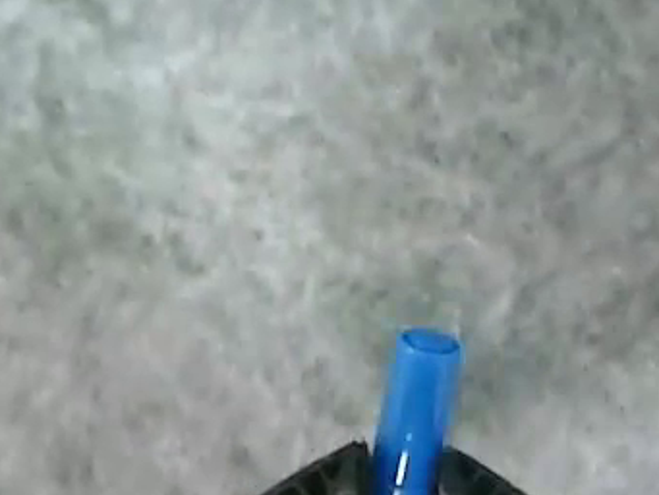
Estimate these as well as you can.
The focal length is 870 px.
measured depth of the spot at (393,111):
12.2 cm
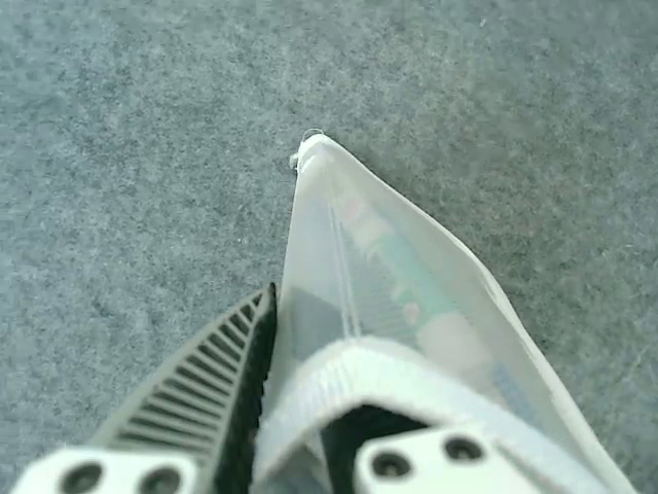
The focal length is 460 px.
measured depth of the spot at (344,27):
26.6 cm
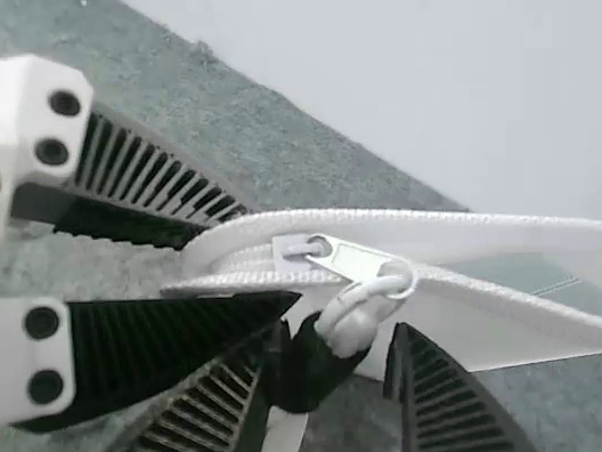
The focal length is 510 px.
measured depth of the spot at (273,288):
14.5 cm
